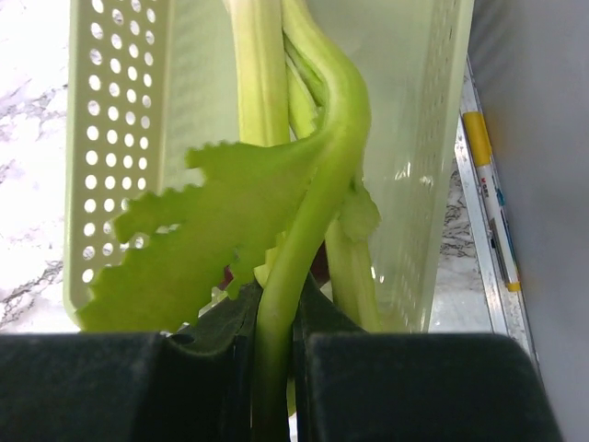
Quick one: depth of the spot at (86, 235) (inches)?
roughly 8.7in
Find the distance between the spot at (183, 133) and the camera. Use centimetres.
roughly 27.8cm
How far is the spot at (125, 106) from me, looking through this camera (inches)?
roughly 9.5in
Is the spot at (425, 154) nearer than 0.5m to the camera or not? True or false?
true
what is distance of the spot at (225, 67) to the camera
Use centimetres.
roughly 26.6cm
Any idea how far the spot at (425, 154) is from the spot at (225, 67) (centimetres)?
roughly 16.0cm
